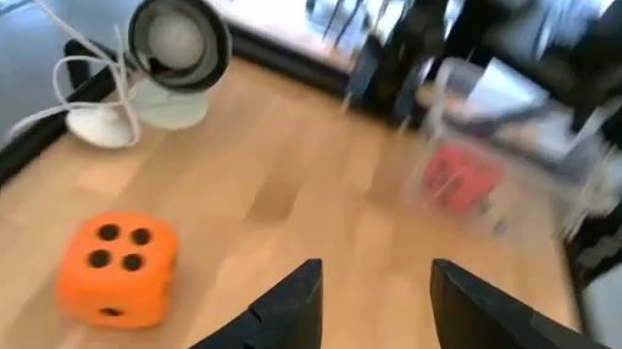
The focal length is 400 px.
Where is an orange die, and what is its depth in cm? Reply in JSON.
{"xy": [115, 278], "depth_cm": 31.3}
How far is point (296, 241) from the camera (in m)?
0.486
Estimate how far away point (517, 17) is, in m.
1.082
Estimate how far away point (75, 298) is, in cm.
31.3
